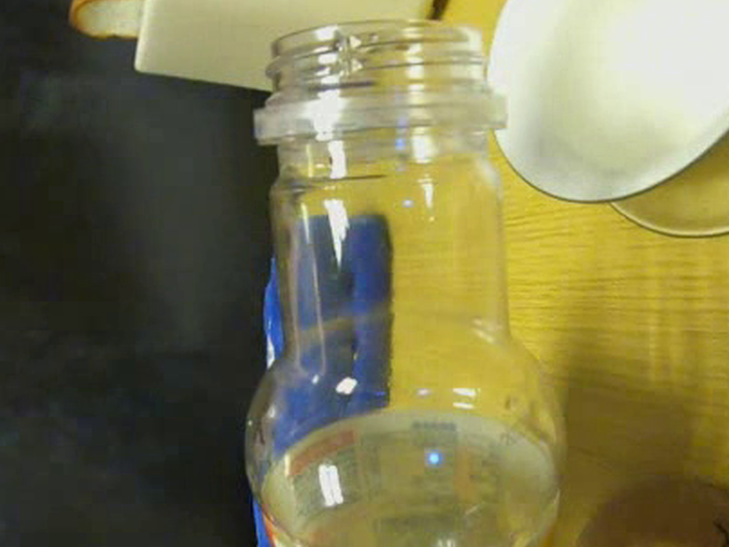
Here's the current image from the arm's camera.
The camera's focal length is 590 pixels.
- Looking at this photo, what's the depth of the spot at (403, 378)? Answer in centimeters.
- Around 8.8 cm.
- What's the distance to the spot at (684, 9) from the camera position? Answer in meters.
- Around 0.115 m.
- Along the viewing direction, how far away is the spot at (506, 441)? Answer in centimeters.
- Around 8.8 cm.
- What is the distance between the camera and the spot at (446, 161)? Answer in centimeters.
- Around 8.4 cm.
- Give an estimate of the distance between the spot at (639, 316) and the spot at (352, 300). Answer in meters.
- Around 0.117 m.
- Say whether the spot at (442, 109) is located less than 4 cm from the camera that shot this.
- No.
